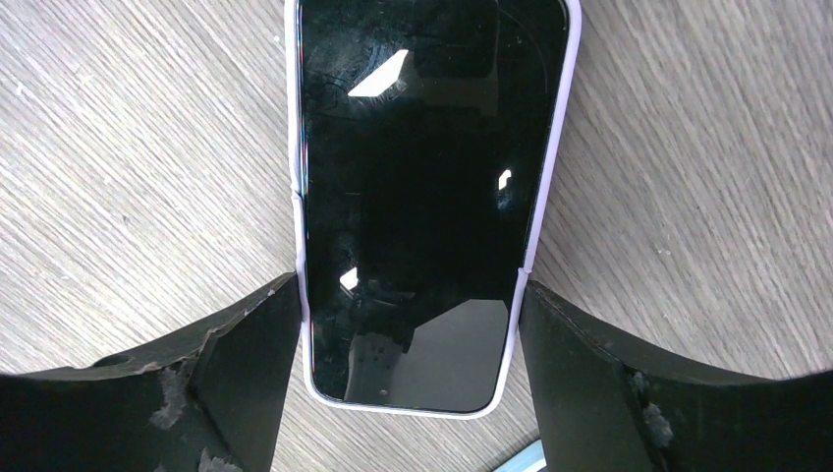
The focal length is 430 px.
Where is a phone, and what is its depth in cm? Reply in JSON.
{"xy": [429, 79], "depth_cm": 11.2}
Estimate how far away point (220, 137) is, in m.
0.135
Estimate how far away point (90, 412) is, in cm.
5.3
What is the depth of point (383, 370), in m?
0.150
